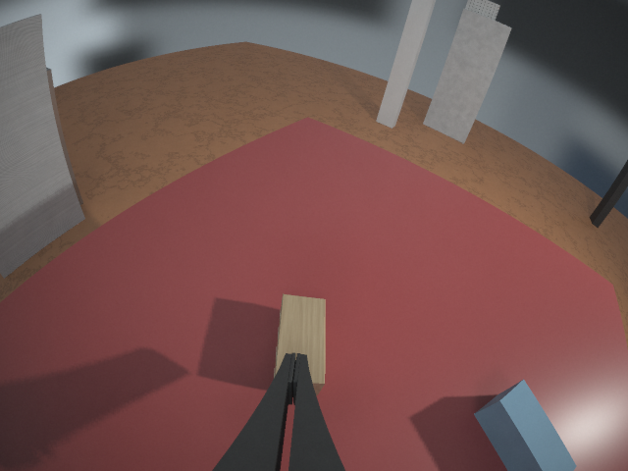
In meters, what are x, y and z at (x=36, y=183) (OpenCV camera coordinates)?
(-1.159, -0.213, 0.880)

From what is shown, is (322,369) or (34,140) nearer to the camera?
(322,369)

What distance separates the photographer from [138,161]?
1.599 m

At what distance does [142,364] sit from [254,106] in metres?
2.575

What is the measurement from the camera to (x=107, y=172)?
4.857 ft

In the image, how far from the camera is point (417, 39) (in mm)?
2015

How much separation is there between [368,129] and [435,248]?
92.43 inches

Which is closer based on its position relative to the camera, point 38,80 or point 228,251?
point 228,251

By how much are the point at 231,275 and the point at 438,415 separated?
0.210 meters

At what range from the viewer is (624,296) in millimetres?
1497

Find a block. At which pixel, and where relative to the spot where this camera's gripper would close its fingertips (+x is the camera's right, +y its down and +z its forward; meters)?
(302,335), offset (0.003, -0.007, 0.034)

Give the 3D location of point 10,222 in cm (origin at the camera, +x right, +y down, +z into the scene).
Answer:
(-127.1, -5.5, 81.3)

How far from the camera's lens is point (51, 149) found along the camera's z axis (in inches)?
34.73

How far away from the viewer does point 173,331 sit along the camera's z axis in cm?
21.1

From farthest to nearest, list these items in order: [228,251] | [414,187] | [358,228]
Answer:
[414,187]
[358,228]
[228,251]

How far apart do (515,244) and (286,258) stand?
1.086ft

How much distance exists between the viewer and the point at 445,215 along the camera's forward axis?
38.8 centimetres

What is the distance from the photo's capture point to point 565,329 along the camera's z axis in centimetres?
27.0
